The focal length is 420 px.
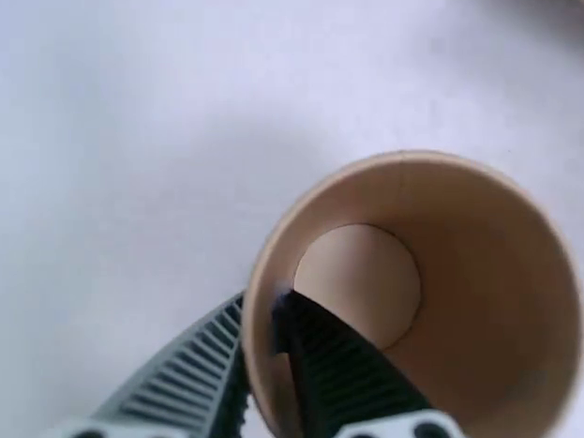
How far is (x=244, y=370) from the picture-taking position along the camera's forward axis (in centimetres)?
10.0

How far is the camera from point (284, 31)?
0.613 ft

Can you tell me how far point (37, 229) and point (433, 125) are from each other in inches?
7.48

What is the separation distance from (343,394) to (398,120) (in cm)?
12.3

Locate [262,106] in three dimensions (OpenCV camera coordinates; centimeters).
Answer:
(-1.3, -5.0, 18.8)

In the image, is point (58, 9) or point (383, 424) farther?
point (58, 9)

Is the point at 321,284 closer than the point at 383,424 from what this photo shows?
No

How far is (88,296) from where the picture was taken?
201 millimetres

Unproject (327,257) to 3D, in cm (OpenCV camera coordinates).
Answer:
(1.4, 1.5, 16.2)

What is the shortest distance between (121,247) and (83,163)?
0.045m

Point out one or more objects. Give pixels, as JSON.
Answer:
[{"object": "paper cup", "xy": [444, 275]}]

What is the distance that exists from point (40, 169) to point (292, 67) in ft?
0.433

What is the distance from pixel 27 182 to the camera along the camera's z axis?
0.688ft

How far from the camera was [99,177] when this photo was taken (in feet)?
0.663

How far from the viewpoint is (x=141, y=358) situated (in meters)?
0.195

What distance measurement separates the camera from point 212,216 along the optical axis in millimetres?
191

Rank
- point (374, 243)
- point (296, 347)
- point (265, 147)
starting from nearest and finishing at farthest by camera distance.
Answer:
point (296, 347), point (374, 243), point (265, 147)

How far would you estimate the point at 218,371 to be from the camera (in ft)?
0.304
